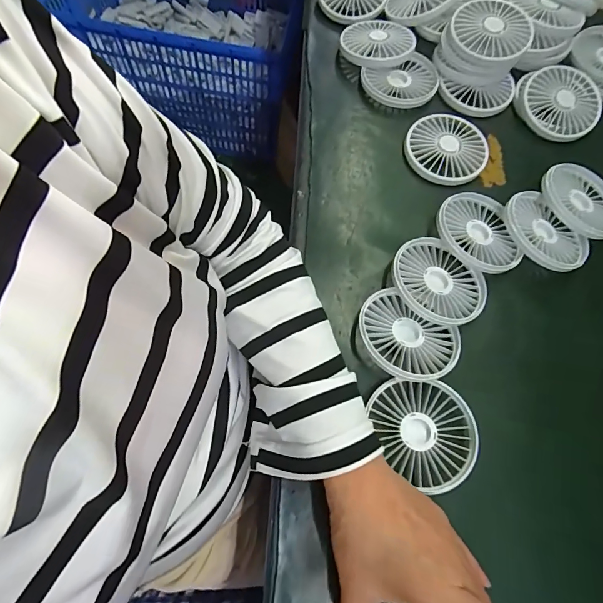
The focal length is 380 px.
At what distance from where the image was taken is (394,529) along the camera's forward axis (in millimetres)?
241

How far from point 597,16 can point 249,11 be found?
1.025 metres

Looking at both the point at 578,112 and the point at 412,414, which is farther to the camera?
the point at 578,112

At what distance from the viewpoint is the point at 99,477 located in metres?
0.180

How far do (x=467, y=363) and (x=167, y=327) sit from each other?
28.1 centimetres

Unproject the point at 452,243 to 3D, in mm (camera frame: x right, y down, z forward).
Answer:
(143, -55, 366)

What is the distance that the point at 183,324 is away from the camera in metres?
0.215

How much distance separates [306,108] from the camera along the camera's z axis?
434 millimetres

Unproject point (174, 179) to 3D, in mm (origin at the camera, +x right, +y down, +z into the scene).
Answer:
(-75, -71, 217)

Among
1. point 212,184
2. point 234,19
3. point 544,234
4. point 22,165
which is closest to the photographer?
point 22,165

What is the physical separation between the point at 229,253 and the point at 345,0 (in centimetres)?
42.5

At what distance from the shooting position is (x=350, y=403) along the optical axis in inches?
10.36

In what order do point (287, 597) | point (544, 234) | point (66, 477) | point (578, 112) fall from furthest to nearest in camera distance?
point (578, 112)
point (544, 234)
point (287, 597)
point (66, 477)

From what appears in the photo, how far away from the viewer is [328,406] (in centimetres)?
25.6

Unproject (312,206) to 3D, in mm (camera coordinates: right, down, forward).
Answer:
(11, -99, 395)

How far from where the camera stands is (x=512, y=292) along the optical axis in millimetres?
381

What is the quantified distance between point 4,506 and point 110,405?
0.053 meters

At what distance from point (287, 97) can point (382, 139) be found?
67.0 cm

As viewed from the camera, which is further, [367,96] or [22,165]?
[367,96]

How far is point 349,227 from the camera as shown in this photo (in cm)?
38.7

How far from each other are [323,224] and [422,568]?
29.0cm

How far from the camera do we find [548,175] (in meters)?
0.402
